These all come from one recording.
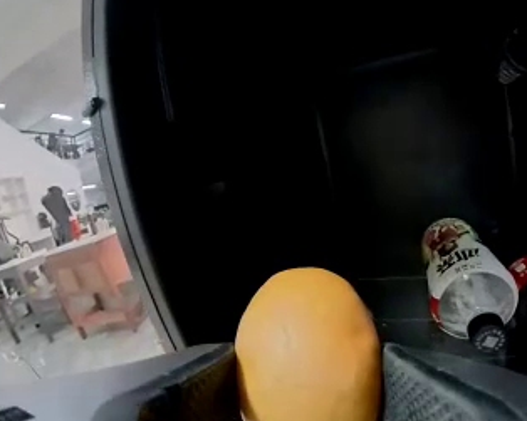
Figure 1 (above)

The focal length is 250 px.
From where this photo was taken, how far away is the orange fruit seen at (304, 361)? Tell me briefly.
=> 7.7 cm from the camera.
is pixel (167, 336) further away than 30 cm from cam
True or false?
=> False.
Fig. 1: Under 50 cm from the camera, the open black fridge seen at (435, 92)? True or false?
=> True.
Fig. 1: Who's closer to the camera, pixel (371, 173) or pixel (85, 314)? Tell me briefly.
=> Pixel (371, 173) is in front.
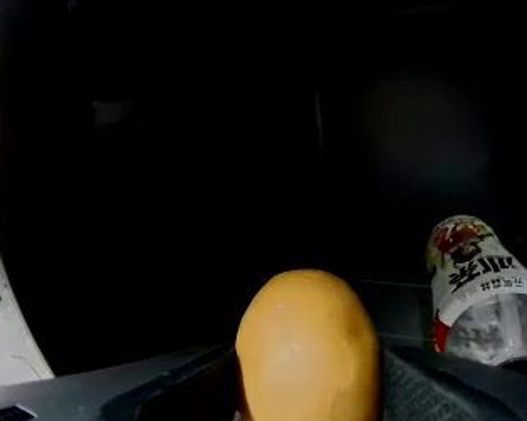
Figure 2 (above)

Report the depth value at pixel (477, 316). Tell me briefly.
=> I'd say 11.3 cm.
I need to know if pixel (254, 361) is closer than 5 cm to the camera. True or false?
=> False.
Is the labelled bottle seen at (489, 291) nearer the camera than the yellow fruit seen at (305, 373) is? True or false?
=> False.
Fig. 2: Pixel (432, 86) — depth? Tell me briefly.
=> Estimated at 24.3 cm.
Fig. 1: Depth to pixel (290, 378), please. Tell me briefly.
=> Around 7.7 cm.
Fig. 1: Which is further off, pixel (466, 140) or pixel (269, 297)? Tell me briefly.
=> Pixel (466, 140) is further away.
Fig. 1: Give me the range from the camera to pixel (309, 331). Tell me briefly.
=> 8.2 cm from the camera.
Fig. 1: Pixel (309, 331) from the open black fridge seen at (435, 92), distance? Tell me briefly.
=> It comes to 38.0 cm.
